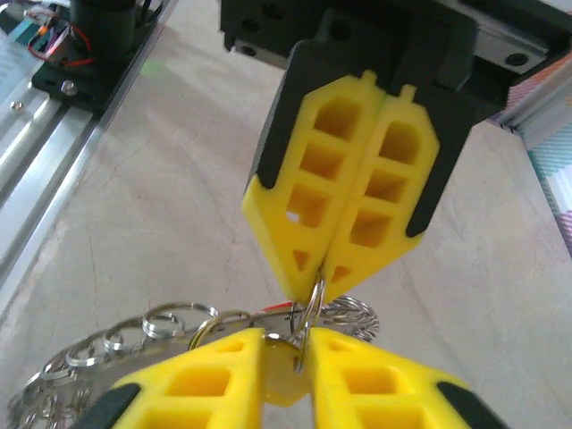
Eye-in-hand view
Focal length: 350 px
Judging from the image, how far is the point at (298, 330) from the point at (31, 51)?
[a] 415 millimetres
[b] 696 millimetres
[a] 415 millimetres
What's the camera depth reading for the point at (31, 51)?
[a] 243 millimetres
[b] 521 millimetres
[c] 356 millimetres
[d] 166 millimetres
[c] 356 millimetres
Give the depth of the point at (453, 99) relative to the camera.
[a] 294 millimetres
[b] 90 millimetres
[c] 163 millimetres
[b] 90 millimetres
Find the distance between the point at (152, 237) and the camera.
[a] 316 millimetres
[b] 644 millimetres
[a] 316 millimetres
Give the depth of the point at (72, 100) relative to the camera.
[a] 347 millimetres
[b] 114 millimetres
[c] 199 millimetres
[a] 347 millimetres
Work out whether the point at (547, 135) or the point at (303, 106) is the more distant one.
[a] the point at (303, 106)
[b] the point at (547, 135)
[b] the point at (547, 135)
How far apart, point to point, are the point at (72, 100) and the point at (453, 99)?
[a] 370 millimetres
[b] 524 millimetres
[a] 370 millimetres
